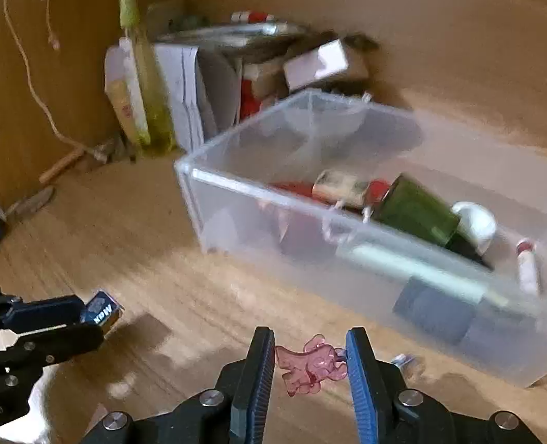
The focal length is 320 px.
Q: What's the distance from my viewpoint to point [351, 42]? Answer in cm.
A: 30.4
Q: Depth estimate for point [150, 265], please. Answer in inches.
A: 9.5
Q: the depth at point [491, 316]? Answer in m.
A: 0.119
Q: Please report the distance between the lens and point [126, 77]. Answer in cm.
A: 33.4
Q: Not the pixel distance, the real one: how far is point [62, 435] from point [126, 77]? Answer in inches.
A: 14.5
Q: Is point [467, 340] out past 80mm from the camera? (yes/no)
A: yes
